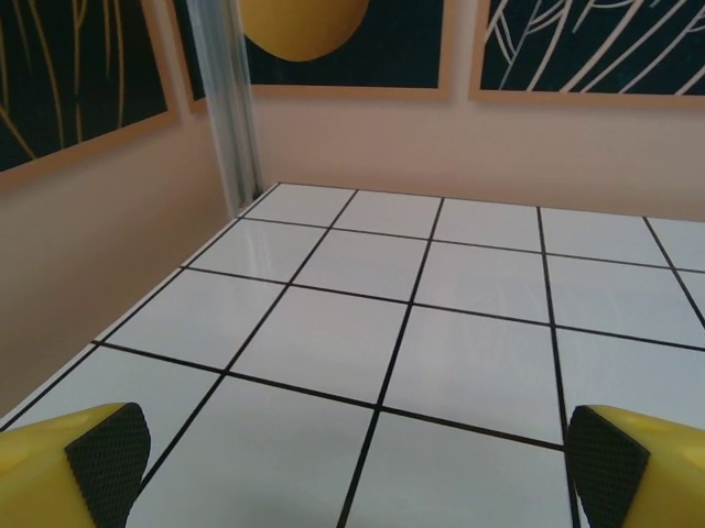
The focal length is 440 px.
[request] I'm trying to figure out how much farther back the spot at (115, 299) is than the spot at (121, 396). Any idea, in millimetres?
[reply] That's about 100mm.
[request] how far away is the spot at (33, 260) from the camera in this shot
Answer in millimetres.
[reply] The depth is 298mm.
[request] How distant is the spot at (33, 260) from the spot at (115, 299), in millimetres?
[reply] Estimated: 75mm.
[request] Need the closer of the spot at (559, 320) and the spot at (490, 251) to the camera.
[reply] That would be the spot at (559, 320).
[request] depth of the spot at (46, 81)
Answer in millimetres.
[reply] It's roughly 302mm from the lens.
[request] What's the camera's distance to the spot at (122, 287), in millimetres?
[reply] Depth: 369mm.
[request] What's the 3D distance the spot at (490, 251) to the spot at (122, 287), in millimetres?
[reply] Around 320mm, point to point.
